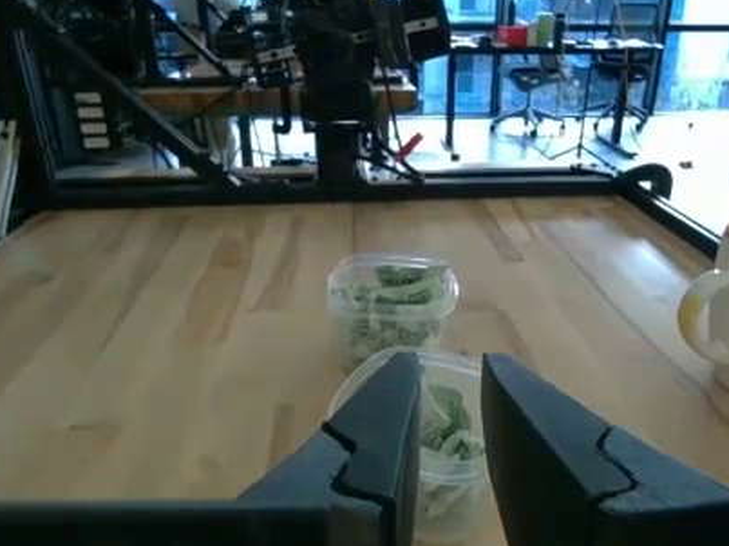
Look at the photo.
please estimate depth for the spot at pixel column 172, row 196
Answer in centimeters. The depth is 74.1 centimeters.
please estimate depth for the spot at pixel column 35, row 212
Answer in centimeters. The depth is 72.9 centimeters.
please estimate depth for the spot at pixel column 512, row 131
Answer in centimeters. The depth is 467.8 centimeters.
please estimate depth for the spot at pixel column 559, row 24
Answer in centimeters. The depth is 373.5 centimeters.
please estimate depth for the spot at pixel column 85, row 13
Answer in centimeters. The depth is 177.7 centimeters.
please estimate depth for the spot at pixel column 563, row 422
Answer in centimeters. The depth is 7.5 centimeters.
